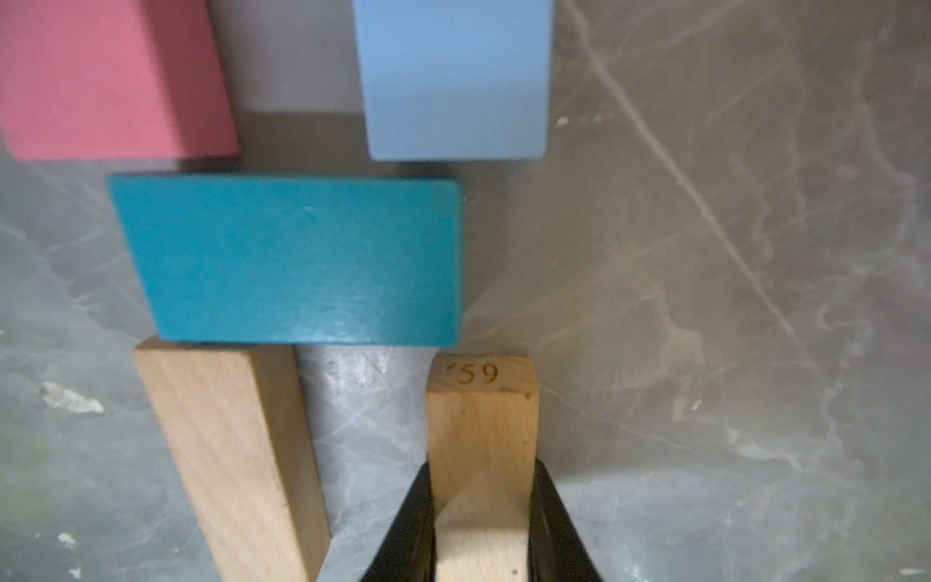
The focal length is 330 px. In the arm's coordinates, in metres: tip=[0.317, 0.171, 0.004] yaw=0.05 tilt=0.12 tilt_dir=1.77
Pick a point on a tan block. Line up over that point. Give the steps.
Tan block: pixel (480, 402)
Spot straight below the gripper: (477, 479)
Offset right in the picture ≈ 0.001 m
Offset up in the picture ≈ 0.035 m
Picture right, in the arm's axes = (cos(yaw), sin(yaw)) = (cos(0.05), sin(0.05)) = (0.999, 0.050)
Picture up, in the arm's axes = (-sin(yaw), cos(yaw)) = (-0.050, 0.999)
Move = offset right × picture right + offset up × picture up = 0.001 × (0.999, 0.050) + 0.035 × (-0.050, 0.999) = (-0.001, 0.035) m
New position = tip + move = (0.317, 0.171) + (-0.001, 0.035) = (0.316, 0.206) m
Distance to move = √((-0.001)² + 0.035²) = 0.035 m
Lined up before moving (within 0.02 m)? 0.035 ≥ 0.02, so no
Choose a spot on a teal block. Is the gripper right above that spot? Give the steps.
Teal block: pixel (296, 263)
Spot straight below the gripper: (477, 479)
Offset right in the picture ≈ -0.033 m
Offset up in the picture ≈ 0.065 m
Picture right, in the arm's axes = (cos(yaw), sin(yaw)) = (cos(0.05), sin(0.05)) = (0.999, 0.050)
Picture up, in the arm's axes = (-sin(yaw), cos(yaw)) = (-0.050, 0.999)
Move = offset right × picture right + offset up × picture up = -0.033 × (0.999, 0.050) + 0.065 × (-0.050, 0.999) = (-0.036, 0.063) m
New position = tip + move = (0.317, 0.171) + (-0.036, 0.063) = (0.281, 0.234) m
Distance to move = √((-0.036)² + 0.063²) = 0.073 m
Lined up (within 0.02 m)? 0.073 ≥ 0.02, so no
